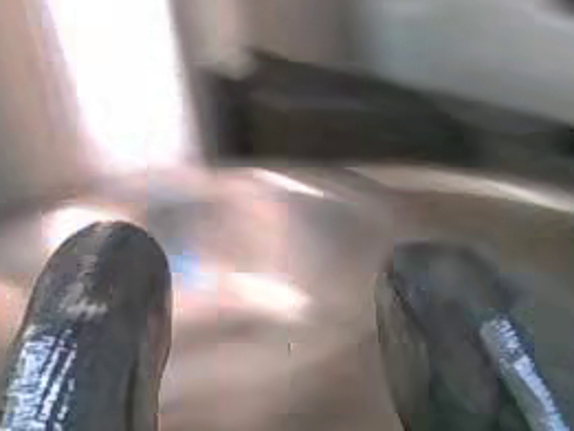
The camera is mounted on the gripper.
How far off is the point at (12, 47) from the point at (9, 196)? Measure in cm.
4.9 cm
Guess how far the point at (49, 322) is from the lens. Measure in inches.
2.8 in
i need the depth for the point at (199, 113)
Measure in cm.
32.7 cm
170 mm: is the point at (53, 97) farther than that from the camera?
yes
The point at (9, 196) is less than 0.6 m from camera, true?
yes
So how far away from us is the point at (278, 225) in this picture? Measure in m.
0.244 m
